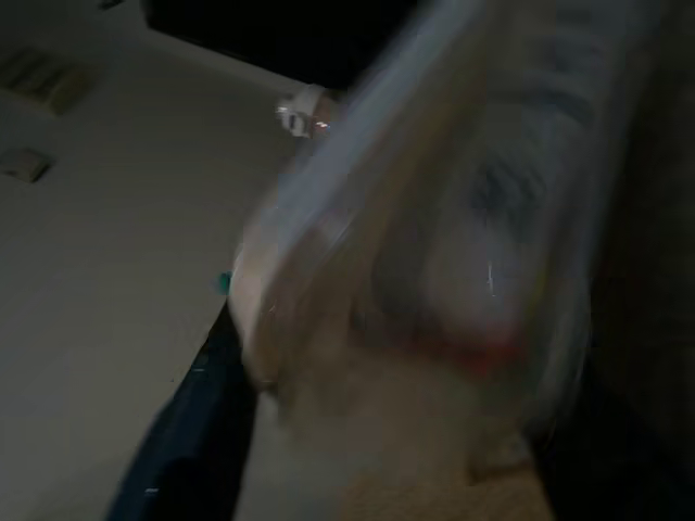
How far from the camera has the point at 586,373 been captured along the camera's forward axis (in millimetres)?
70

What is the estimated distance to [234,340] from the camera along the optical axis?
72mm

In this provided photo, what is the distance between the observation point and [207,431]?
0.068 m

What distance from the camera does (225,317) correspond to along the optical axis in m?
0.076

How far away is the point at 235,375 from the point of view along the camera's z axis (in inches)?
2.81
